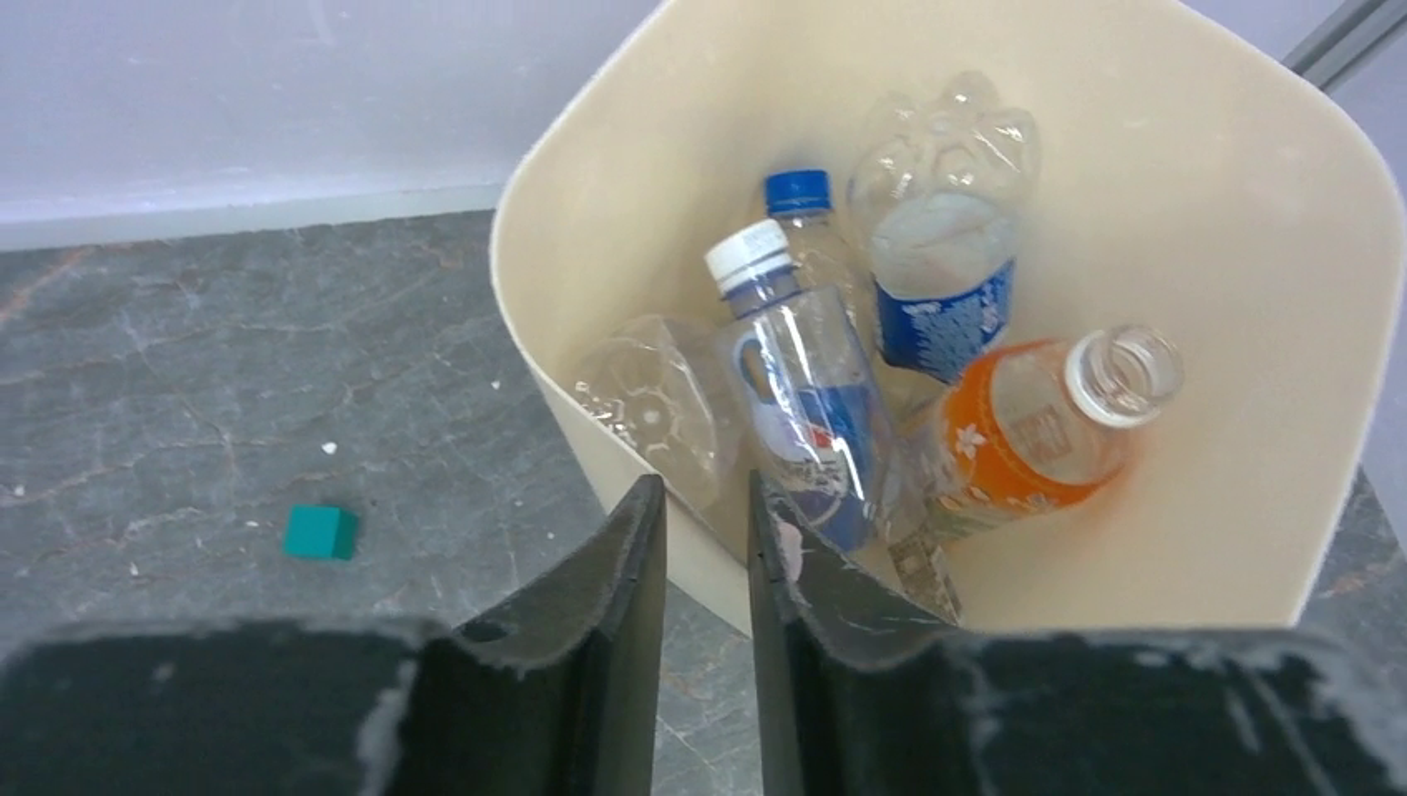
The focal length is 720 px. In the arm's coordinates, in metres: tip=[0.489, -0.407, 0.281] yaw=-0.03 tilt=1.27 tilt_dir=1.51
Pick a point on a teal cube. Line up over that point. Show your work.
Teal cube: at (319, 538)
Spot straight below the gripper: (661, 617)
Error right in the picture ~ -0.176 m
Error up in the picture ~ 0.035 m
Picture right, in the arm's axes = (cos(yaw), sin(yaw)) = (cos(-0.03), sin(-0.03)) = (1.000, -0.030)
Picture up, in the arm's axes = (-sin(yaw), cos(yaw)) = (0.030, 1.000)
Move = error right * picture right + error up * picture up = -0.176 * (1.000, -0.030) + 0.035 * (0.030, 1.000) = (-0.175, 0.040) m
Target = tip + move = (0.489, -0.407) + (-0.175, 0.040) = (0.314, -0.367) m
Distance to move = sqrt((-0.175)**2 + 0.040**2) = 0.180 m
Lined up to begin with (within 0.02 m)? 0.180 >= 0.02, so no
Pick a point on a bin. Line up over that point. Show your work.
Bin: at (1218, 206)
Spot straight below the gripper: (661, 617)
Error right in the picture ~ 0.163 m
Error up in the picture ~ 0.100 m
Picture right, in the arm's axes = (cos(yaw), sin(yaw)) = (cos(-0.03), sin(-0.03)) = (1.000, -0.030)
Picture up, in the arm's axes = (-sin(yaw), cos(yaw)) = (0.030, 1.000)
Move = error right * picture right + error up * picture up = 0.163 * (1.000, -0.030) + 0.100 * (0.030, 1.000) = (0.166, 0.095) m
Target = tip + move = (0.489, -0.407) + (0.166, 0.095) = (0.655, -0.312) m
Distance to move = sqrt(0.166**2 + 0.095**2) = 0.191 m
Lined up to begin with (within 0.02 m)? 0.191 >= 0.02, so no
